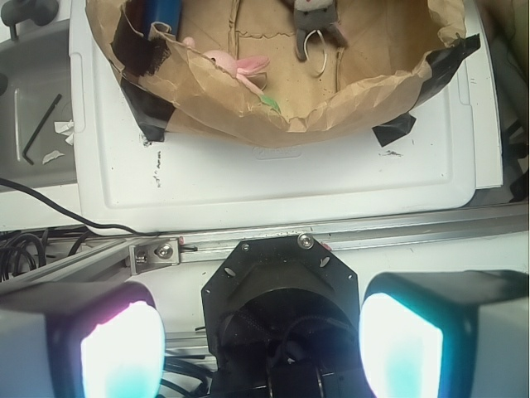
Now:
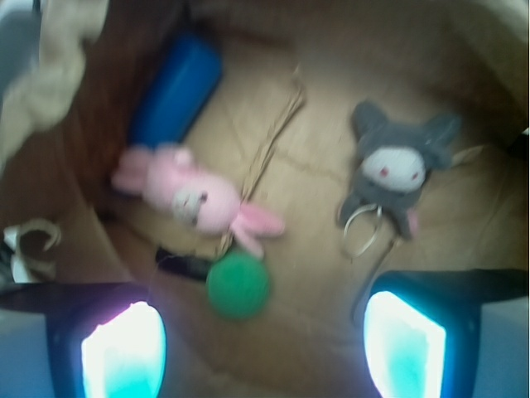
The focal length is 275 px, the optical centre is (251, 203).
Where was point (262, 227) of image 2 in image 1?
[256, 66]
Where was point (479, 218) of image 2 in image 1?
[379, 15]
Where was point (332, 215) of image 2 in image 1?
[294, 56]
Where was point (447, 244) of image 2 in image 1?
[369, 39]
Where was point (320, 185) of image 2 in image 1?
[277, 42]
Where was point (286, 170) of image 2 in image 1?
[253, 42]
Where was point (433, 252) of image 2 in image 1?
[363, 48]
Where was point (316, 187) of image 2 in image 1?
[276, 44]
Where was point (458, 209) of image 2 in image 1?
[365, 16]
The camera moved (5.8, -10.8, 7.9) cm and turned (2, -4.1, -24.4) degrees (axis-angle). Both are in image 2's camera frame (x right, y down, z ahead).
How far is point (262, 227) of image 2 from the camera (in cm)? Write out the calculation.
In image 1: (256, 66)
Lens distortion: small
Without the rotation = (256, 66) rotated by (-2, 4.1, 24.4) degrees = (329, 94)
Shift in y = 94 − 227 = -133 px
Pixels from centre = 94 − 203 = -109 px
Depth = (focal length × move down − pixels from centre × move ahead) ÷ shift = (275 × (-10.8) − (-109) × 7.9) ÷ (-133) = (-2970 − (-861.1)) ÷ (-133) = -2108.9 ÷ (-133) = 15.9 cm
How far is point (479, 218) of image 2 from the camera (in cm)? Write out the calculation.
In image 1: (379, 15)
Lens distortion: too large to triangulate
Depth by eye ≈ 15.6 cm
